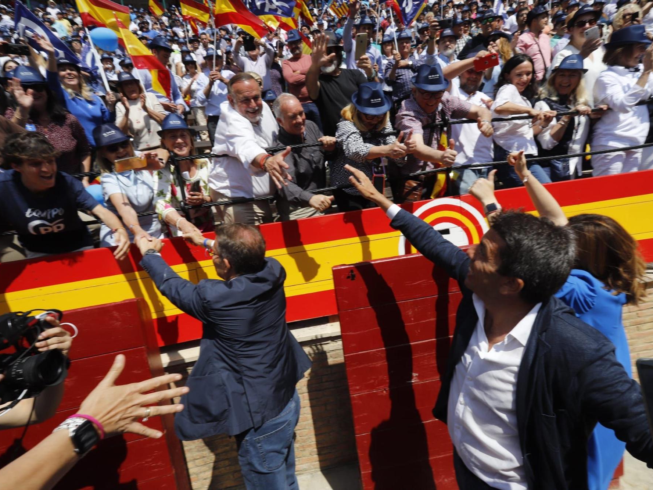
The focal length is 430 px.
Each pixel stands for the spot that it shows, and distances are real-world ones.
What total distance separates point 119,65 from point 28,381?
33.2 feet

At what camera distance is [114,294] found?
378 centimetres

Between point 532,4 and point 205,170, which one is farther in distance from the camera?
point 532,4

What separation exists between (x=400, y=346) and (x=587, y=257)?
1.68 meters

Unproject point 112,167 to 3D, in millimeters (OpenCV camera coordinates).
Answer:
(-1908, -692, 3912)

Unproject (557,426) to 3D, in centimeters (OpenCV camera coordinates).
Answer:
(98, 77, 182)

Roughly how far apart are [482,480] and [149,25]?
21.0 m

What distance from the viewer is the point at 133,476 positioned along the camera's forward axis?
3315 mm

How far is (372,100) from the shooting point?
3.56 meters

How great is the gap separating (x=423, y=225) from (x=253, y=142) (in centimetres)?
171

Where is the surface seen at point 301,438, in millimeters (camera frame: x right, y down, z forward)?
(-241, 1852, 4161)

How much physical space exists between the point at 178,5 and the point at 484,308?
32.0 m

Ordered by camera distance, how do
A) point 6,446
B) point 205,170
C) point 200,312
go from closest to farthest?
point 200,312 → point 6,446 → point 205,170

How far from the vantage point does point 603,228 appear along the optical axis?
6.96ft

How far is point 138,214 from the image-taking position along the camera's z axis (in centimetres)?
366

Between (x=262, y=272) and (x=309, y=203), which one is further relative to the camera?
(x=309, y=203)

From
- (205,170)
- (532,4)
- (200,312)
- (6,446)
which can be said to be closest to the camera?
(200,312)

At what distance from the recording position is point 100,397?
5.50 feet

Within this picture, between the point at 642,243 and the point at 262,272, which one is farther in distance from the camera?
the point at 642,243

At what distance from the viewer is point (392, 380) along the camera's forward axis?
3.53 metres

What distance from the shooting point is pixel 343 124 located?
143 inches

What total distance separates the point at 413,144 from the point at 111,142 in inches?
99.2

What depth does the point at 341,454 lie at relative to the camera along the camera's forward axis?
14.0 ft
